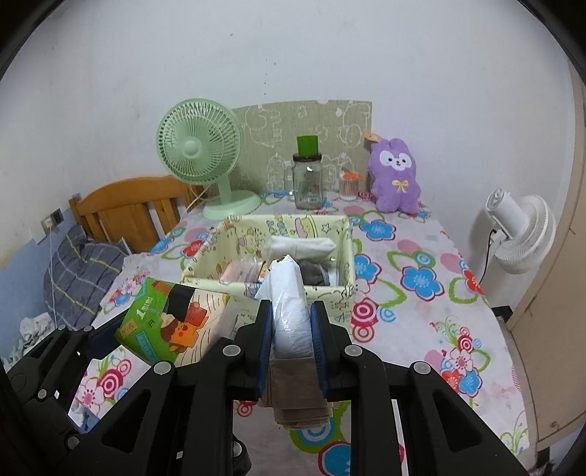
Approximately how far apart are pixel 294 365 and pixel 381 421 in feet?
0.195

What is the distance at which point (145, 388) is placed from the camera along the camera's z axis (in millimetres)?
52

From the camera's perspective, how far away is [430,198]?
63.4cm

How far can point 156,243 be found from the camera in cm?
88.4

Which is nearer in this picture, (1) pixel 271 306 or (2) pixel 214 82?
(1) pixel 271 306

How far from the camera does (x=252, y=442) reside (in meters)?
0.166

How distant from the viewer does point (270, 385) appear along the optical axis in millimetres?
98

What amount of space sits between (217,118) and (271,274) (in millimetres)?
425

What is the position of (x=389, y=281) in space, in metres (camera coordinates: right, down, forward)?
(0.159, 0.050, 0.341)

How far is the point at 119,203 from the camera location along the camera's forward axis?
776 millimetres

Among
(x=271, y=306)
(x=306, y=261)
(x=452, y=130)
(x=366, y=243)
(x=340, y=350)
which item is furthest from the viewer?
(x=452, y=130)

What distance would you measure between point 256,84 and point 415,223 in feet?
1.887

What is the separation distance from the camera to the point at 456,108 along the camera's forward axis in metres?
0.444

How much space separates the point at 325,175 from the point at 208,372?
66.6 centimetres

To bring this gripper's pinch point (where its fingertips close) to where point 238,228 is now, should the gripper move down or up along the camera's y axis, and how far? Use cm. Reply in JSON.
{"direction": "up", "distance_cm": 7.3}

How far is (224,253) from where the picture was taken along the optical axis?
33.7cm

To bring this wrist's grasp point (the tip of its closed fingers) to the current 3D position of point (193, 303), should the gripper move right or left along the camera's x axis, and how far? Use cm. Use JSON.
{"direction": "left", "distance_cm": 5.8}

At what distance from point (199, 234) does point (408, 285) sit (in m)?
0.471

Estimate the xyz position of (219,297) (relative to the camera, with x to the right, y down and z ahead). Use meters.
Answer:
(-0.041, 0.027, 0.122)

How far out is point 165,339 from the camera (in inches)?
4.13

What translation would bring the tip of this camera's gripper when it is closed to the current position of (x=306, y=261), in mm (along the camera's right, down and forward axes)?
(18, -22, 172)

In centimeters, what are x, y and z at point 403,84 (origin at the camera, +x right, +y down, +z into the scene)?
(31.7, -47.2, 44.9)

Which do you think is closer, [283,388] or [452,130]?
[283,388]

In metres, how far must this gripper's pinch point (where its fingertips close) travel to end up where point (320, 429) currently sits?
0.155

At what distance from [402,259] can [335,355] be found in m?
0.362

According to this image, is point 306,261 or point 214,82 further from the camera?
point 214,82

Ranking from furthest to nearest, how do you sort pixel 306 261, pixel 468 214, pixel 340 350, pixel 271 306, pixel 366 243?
pixel 468 214
pixel 366 243
pixel 306 261
pixel 271 306
pixel 340 350
